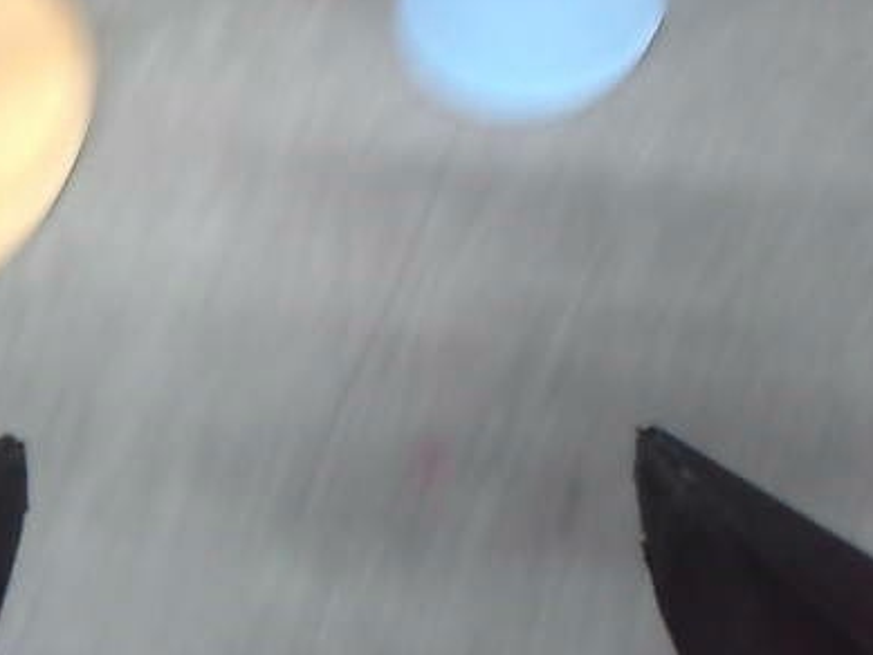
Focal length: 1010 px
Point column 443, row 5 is 32 millimetres above the table.
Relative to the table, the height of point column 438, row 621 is 0 millimetres.
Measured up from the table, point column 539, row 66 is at 17 millimetres.
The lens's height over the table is 273 millimetres.
